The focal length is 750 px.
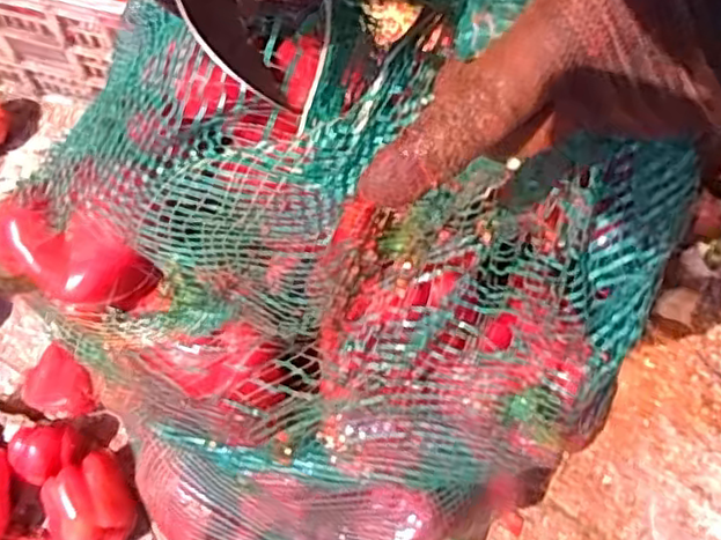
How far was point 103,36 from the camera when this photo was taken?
0.84 meters

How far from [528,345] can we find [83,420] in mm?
710

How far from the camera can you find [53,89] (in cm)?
100.6

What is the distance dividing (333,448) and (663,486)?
2.215 ft

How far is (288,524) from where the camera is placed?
674mm

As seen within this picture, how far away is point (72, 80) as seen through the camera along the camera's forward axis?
95.7 cm

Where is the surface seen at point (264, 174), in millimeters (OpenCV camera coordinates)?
(-40, -40, 298)

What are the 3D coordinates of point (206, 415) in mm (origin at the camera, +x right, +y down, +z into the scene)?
(-87, 77, 422)

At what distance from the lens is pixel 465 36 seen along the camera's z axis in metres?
0.24

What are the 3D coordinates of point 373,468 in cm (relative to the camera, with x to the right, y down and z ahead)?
(0.4, 11.2, 46.0)

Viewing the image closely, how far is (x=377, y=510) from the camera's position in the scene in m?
0.64

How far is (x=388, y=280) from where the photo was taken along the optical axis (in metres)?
0.36

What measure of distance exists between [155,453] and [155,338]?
352 mm

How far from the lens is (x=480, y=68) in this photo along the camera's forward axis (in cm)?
20.2

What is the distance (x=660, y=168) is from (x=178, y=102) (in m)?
0.19

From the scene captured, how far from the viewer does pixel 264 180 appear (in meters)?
0.30
